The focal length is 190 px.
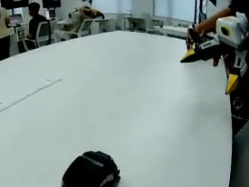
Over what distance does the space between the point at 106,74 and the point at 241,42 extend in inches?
18.73

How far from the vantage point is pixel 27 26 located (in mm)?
3066

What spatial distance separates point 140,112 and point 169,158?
0.526 feet

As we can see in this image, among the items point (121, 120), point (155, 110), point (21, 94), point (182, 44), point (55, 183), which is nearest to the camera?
point (55, 183)

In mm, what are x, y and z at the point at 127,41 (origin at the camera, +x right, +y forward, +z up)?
(29, 1352, 375)

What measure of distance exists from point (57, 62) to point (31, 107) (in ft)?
1.433

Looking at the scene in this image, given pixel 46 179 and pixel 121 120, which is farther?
pixel 121 120

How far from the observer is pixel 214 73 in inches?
32.81

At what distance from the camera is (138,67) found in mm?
799

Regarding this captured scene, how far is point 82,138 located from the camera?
14.64 inches

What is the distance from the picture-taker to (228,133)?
16.43 inches

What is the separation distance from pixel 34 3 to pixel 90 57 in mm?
2827

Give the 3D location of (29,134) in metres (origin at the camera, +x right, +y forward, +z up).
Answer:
(-0.206, 0.373, -0.086)

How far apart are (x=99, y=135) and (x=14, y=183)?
0.192 metres

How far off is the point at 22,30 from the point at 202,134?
3638mm

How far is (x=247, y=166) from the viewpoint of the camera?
1.037ft

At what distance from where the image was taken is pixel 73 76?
2.263 ft

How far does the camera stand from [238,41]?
0.373 metres

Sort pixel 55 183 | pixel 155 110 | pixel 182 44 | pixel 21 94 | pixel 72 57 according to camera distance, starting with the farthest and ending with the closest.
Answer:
1. pixel 182 44
2. pixel 72 57
3. pixel 21 94
4. pixel 155 110
5. pixel 55 183

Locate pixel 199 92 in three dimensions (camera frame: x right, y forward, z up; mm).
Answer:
(251, 609, 10)

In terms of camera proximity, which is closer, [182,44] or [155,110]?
[155,110]

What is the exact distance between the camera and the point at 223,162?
32.9cm

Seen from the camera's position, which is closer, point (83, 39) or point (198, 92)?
point (198, 92)
